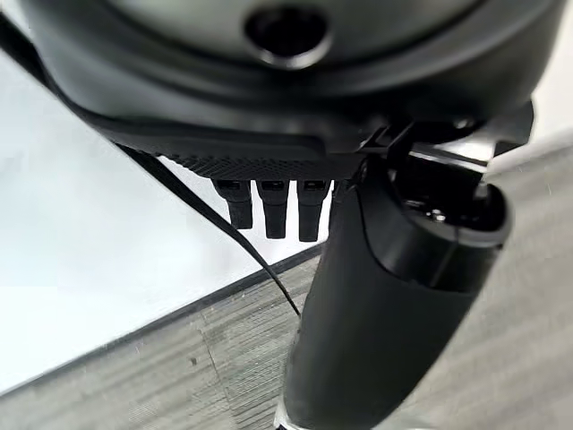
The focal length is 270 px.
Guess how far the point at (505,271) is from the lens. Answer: I'd estimate 59.1 centimetres.
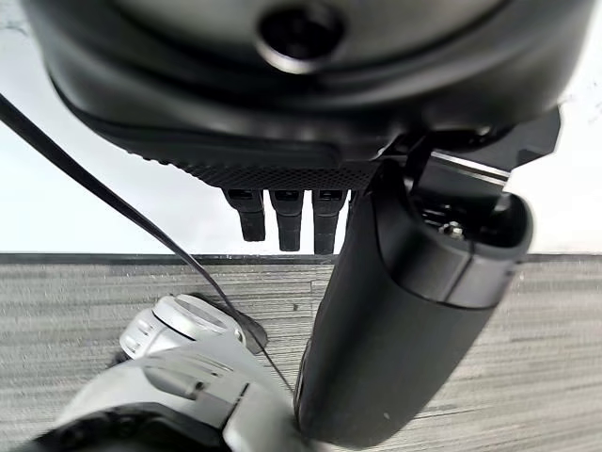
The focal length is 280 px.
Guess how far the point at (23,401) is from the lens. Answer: I'd estimate 47.9 centimetres.
